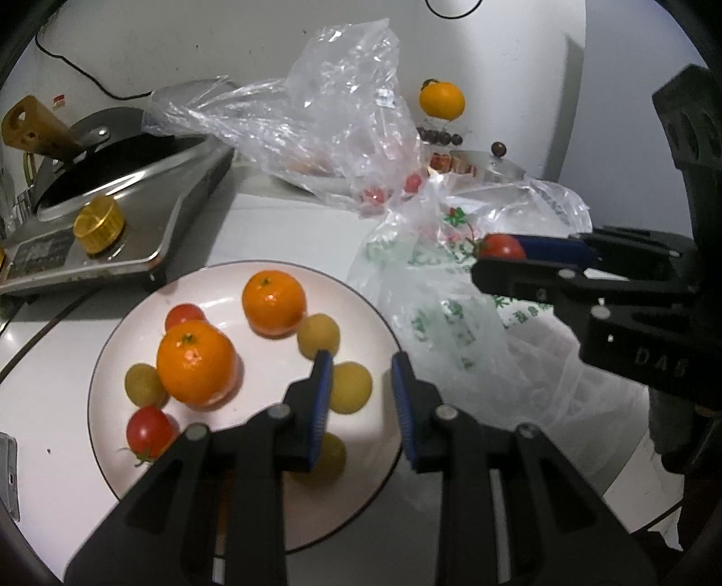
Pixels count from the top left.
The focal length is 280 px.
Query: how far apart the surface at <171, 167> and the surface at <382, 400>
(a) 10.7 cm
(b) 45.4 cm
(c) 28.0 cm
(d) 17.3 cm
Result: (c)
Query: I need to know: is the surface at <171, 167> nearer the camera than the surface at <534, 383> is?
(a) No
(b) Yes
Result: (a)
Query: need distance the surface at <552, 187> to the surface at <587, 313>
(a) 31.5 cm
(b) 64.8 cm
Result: (a)
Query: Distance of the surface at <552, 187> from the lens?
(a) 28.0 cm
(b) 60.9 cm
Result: (a)
